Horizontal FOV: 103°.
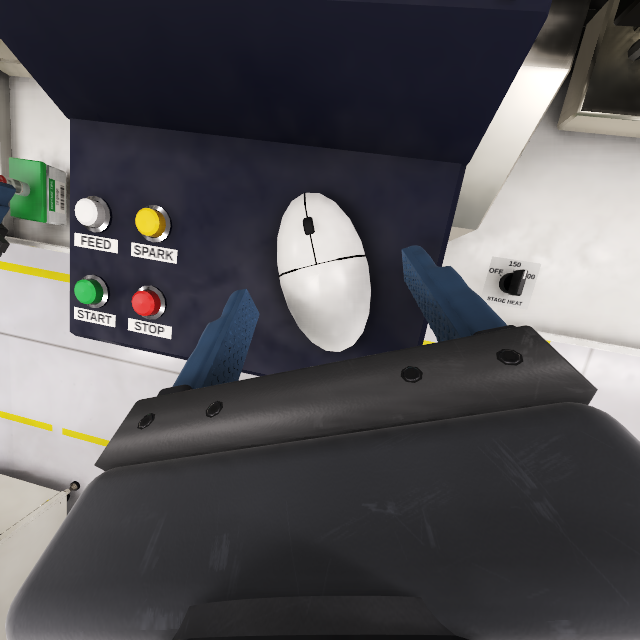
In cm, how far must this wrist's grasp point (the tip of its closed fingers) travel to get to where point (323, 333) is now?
3.3

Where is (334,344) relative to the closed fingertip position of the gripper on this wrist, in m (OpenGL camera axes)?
(0.007, -0.038, -0.018)

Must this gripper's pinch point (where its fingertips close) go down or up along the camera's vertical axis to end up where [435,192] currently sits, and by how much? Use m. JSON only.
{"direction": "up", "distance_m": 0.063}

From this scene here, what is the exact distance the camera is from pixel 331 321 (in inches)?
6.25

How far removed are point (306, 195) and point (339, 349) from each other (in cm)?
10.3

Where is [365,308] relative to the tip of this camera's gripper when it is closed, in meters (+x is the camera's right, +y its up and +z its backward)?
(0.027, -0.014, -0.015)

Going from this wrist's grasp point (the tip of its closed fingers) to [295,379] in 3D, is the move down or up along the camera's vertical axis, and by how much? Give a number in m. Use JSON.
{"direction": "down", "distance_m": 0.037}

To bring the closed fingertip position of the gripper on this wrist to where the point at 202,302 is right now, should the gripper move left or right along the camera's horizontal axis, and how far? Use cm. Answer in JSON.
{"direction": "left", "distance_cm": 9.6}

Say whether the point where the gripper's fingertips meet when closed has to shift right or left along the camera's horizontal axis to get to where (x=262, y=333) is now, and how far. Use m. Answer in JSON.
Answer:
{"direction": "left", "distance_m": 0.048}

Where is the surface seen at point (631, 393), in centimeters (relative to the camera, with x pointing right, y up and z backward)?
(135.3, -31.9, -110.5)

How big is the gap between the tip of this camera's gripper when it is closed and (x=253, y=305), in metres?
0.045

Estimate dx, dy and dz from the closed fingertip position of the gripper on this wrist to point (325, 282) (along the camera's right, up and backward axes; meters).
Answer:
(0.001, 0.001, -0.001)

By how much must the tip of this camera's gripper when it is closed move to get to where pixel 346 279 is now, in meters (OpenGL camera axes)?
(0.013, 0.003, -0.002)

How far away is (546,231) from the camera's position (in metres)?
0.351

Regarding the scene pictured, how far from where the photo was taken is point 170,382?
4.616 feet

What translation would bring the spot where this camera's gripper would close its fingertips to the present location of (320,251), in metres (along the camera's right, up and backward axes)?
(-0.002, 0.019, 0.001)

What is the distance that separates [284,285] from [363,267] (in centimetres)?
5.2

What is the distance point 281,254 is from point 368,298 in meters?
0.063

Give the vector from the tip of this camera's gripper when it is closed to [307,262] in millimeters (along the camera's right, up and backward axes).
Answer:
(-10, 13, -1)

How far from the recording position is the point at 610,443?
38 millimetres
